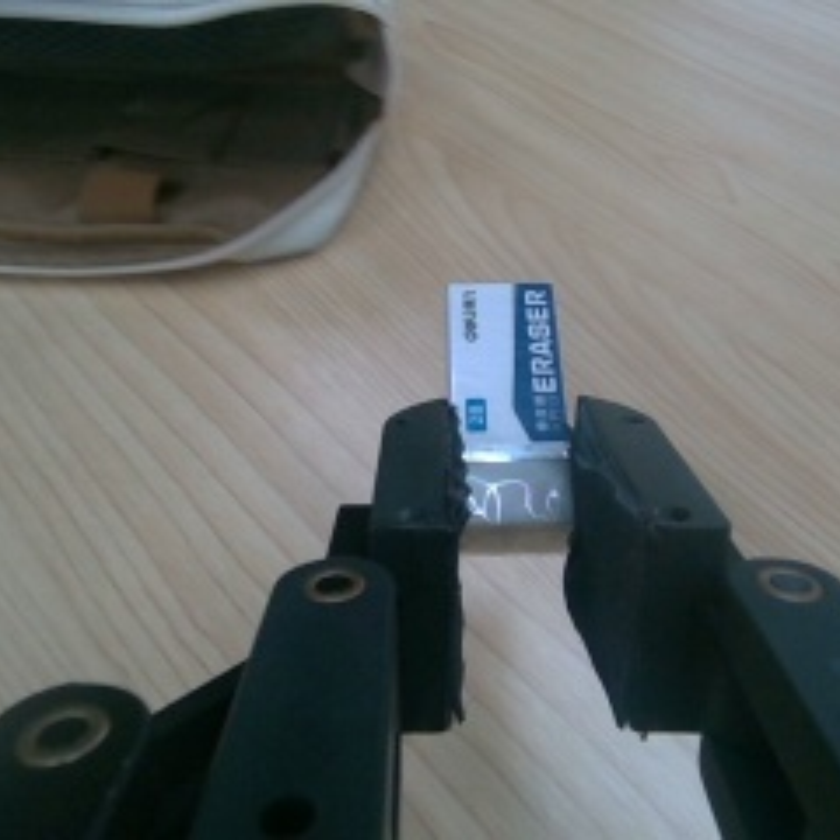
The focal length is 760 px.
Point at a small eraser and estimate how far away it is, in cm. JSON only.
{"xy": [505, 386], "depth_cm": 9.8}
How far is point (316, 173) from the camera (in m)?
0.242
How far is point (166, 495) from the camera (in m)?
0.197
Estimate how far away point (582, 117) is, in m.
0.276
